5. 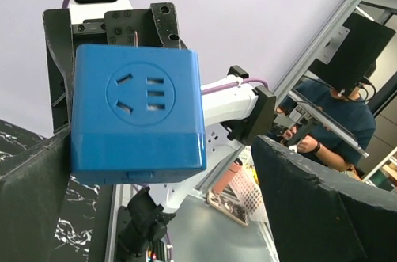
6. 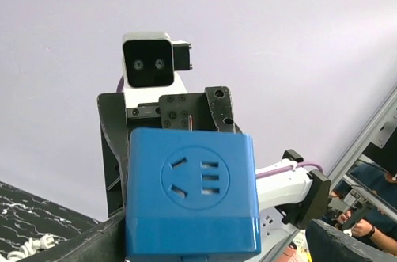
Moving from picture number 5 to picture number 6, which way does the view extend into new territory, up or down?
Up
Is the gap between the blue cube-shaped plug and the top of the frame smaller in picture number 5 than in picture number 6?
Yes
